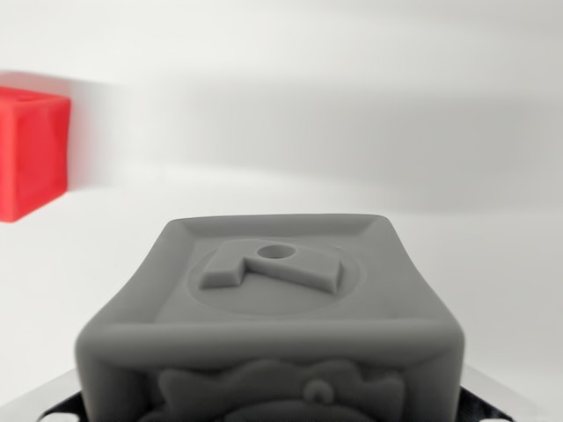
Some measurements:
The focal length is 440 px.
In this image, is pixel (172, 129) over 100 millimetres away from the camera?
yes

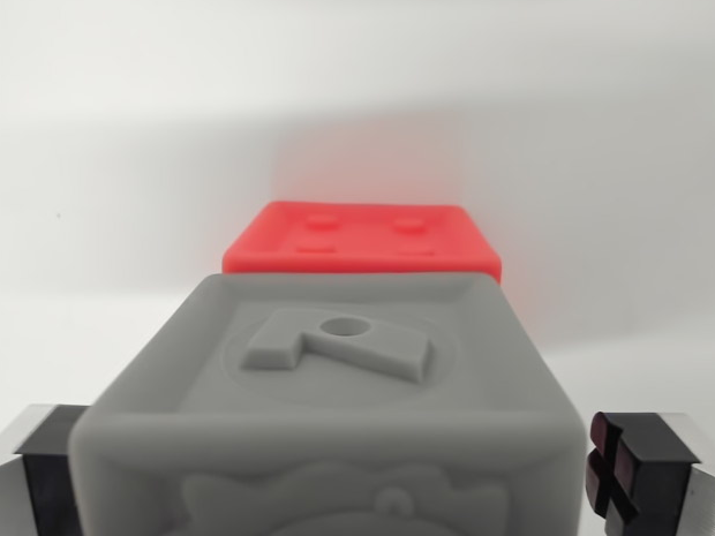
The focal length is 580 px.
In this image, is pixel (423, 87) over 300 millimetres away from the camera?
no

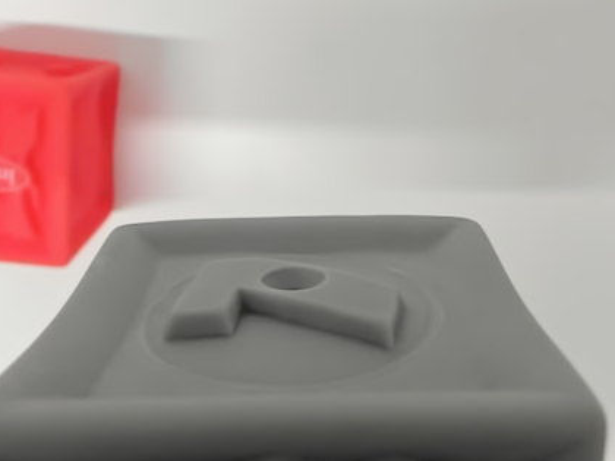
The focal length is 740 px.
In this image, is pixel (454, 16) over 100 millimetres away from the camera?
yes

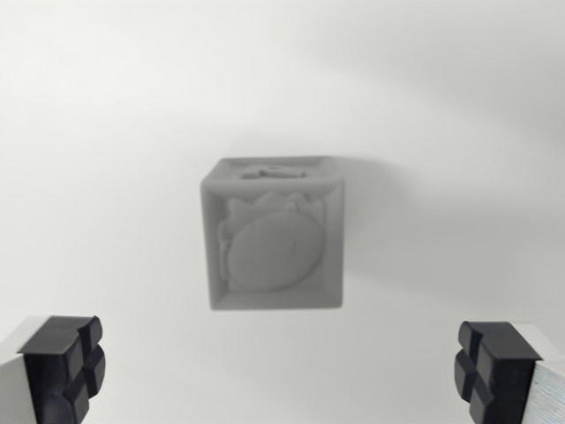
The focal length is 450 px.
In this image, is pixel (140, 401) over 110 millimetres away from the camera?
yes

